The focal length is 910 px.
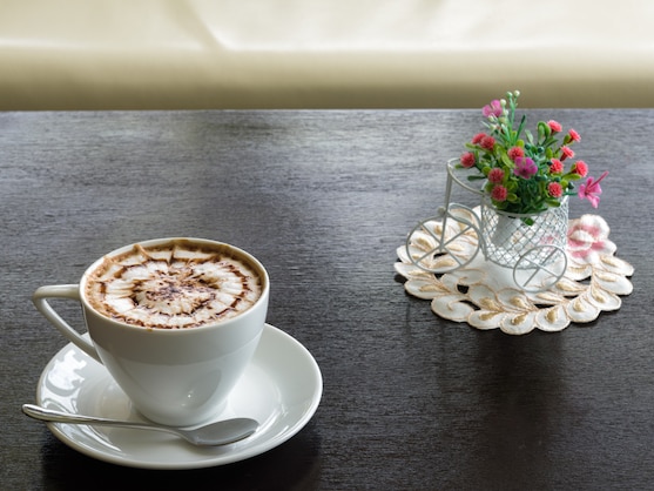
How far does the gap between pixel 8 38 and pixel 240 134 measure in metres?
0.82

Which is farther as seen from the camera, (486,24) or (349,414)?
(486,24)

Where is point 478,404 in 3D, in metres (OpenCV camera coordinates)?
(0.11, 0.12, 0.68)

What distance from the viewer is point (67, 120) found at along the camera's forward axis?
3.87 ft

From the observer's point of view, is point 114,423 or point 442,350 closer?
point 114,423

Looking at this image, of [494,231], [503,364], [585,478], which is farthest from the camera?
[494,231]

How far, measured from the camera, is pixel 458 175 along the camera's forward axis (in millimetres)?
1076

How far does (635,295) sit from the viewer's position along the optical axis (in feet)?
2.74

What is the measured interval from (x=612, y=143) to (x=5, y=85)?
3.62ft

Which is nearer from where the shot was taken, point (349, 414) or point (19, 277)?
point (349, 414)

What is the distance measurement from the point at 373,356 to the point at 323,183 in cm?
33

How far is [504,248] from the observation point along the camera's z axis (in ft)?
2.90

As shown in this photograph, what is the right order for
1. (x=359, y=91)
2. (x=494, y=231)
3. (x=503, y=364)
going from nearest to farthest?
1. (x=503, y=364)
2. (x=494, y=231)
3. (x=359, y=91)

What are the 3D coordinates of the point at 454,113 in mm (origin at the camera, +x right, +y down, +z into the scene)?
(169, -174, 1201)

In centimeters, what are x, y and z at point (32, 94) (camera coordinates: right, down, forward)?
(-54, -28, 169)

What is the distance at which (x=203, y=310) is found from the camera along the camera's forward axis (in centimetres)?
62

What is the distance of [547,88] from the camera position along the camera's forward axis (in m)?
1.69

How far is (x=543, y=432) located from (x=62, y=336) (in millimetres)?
391

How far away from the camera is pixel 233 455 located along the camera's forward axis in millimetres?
602

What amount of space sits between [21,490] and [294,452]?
18 cm

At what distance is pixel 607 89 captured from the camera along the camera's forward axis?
1697mm

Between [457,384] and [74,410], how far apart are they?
0.29m

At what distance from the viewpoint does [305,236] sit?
93 cm
